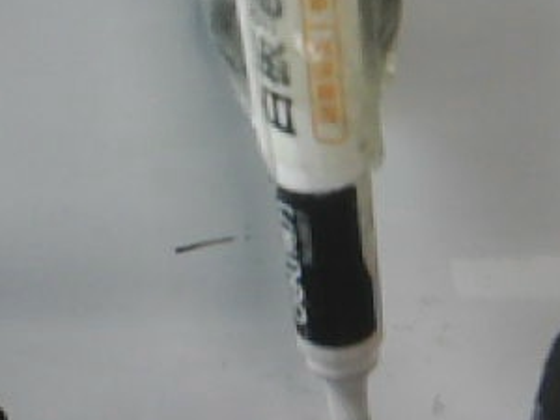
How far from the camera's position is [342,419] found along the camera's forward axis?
15.9cm

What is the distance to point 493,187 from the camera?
170 mm

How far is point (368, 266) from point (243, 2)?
0.046m

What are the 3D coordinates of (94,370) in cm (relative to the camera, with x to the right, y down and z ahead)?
(-3.8, 3.3, 18.8)

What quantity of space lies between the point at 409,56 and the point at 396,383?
0.074m

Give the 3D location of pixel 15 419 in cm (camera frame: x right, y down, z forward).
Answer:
(-5.6, 4.5, 19.5)

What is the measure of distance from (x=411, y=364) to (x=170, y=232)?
0.060 meters

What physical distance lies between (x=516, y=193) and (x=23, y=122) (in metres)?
0.090

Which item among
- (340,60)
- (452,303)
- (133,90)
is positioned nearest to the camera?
(340,60)

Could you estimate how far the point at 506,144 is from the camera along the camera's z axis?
6.49 inches

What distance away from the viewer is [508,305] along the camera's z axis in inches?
7.28

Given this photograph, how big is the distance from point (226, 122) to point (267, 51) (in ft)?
0.108

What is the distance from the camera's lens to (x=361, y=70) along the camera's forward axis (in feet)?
0.429

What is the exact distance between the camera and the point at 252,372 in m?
0.191

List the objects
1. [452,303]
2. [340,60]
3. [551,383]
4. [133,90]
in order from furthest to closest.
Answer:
[452,303] → [133,90] → [340,60] → [551,383]

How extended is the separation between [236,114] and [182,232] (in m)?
0.026

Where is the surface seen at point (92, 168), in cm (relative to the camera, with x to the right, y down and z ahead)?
(-3.4, -0.7, 16.3)

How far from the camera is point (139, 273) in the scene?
0.176m

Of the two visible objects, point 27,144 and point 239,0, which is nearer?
point 239,0

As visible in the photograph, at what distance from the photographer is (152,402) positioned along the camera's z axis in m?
0.194

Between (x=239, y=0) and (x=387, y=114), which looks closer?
(x=239, y=0)

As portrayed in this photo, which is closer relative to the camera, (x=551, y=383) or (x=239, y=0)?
(x=551, y=383)

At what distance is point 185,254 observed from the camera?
0.571 ft
